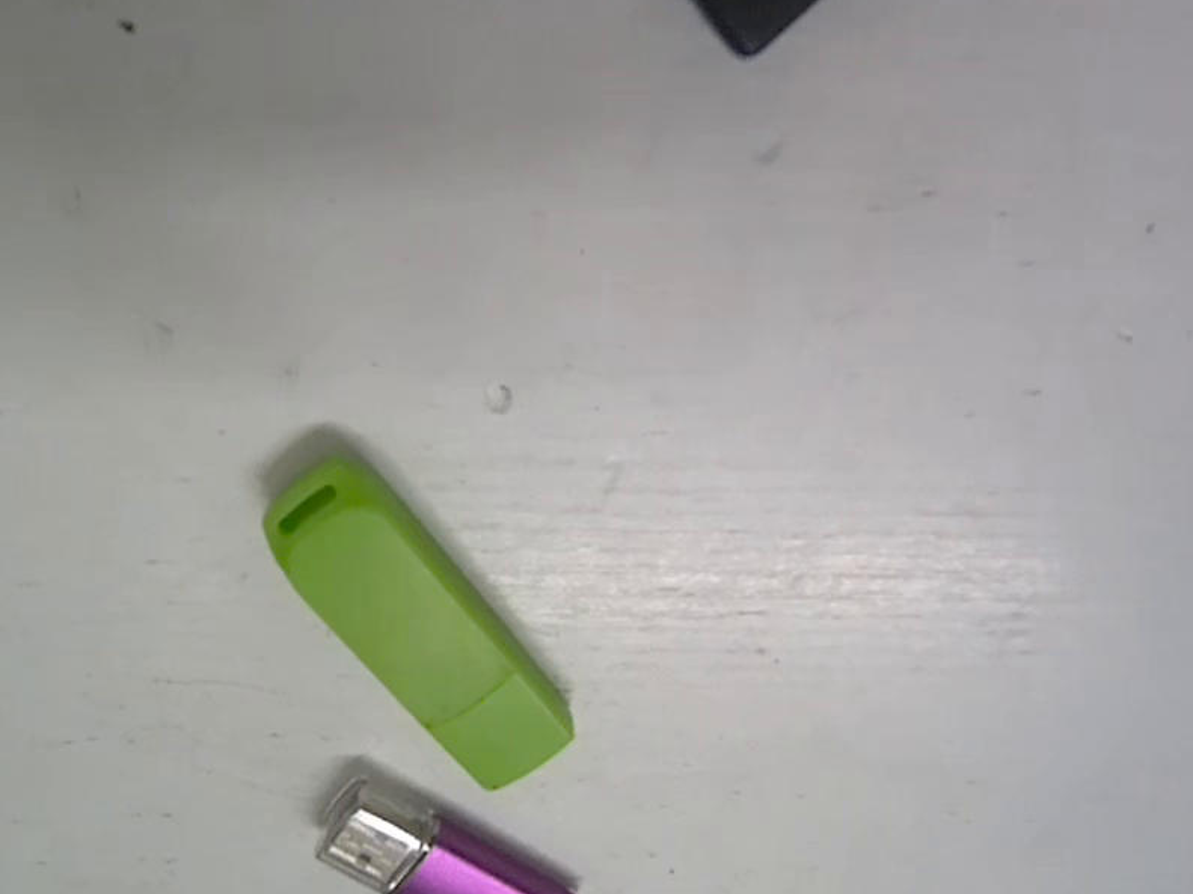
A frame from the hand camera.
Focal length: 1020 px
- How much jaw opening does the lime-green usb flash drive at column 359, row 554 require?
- That'd be about 20 millimeters.
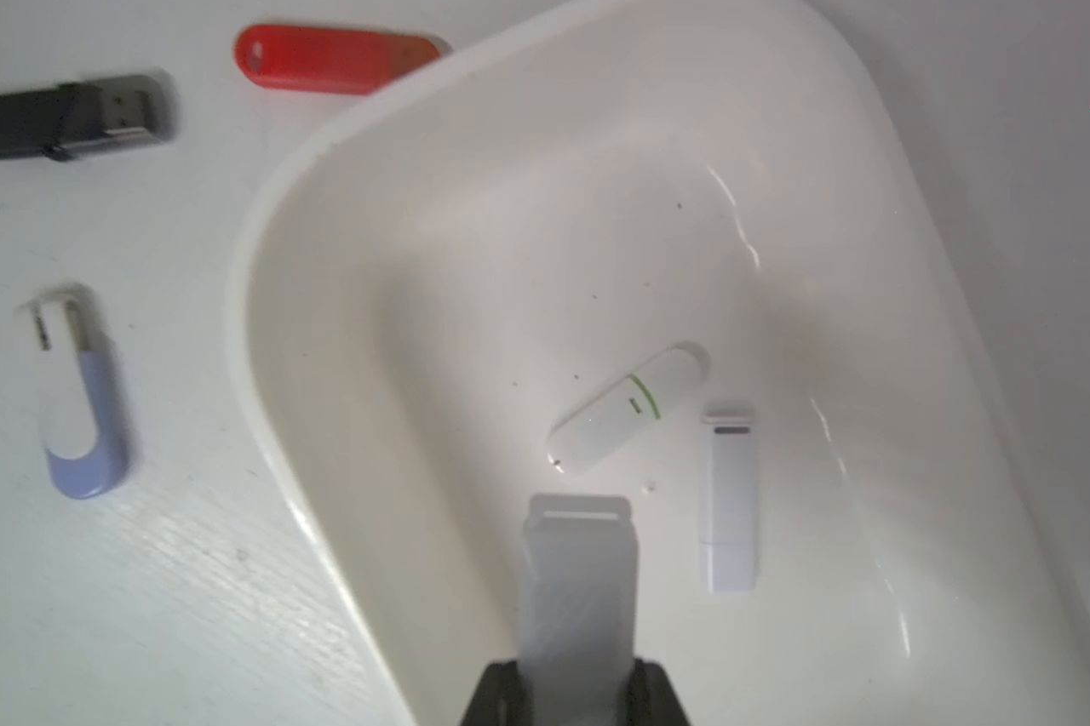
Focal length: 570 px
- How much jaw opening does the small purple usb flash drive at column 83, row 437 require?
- That'd be about 23 millimeters.
